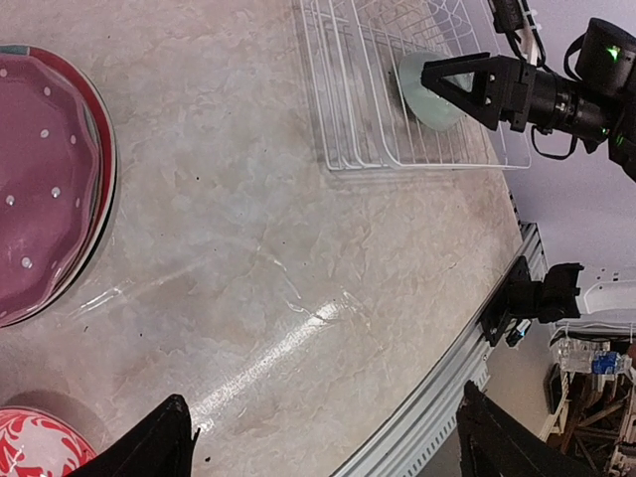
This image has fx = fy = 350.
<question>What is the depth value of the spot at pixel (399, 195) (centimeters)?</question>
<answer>43.2 cm.</answer>
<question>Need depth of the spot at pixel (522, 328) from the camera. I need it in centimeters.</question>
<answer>Around 59.0 cm.</answer>
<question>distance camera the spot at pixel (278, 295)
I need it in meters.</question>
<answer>It's about 0.329 m away.</answer>
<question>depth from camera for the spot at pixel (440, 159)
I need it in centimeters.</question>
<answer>Looks like 48.7 cm.</answer>
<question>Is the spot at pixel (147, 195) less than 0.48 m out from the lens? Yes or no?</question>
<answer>yes</answer>
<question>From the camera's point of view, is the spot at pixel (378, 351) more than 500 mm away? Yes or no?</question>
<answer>no</answer>
